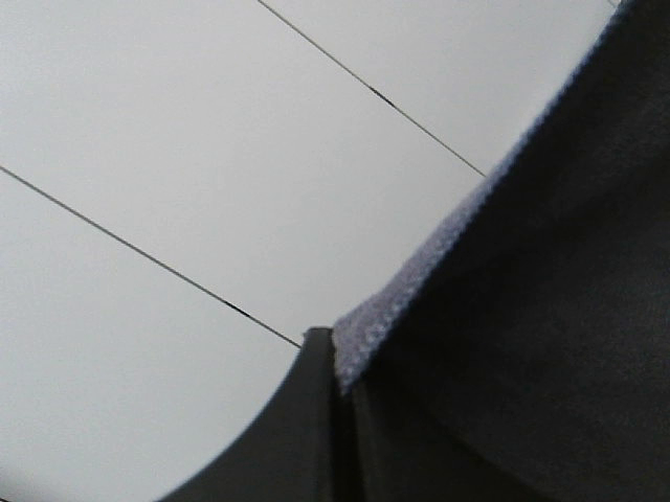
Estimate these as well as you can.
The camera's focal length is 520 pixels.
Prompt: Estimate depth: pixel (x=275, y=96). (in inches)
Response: 23 in

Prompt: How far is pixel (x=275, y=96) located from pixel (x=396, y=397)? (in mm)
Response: 533 mm

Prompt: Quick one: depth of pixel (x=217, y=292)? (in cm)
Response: 57 cm

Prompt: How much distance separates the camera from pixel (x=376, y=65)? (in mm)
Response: 611 mm

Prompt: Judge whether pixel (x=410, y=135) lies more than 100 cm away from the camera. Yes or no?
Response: no

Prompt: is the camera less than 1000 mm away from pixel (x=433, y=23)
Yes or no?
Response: yes

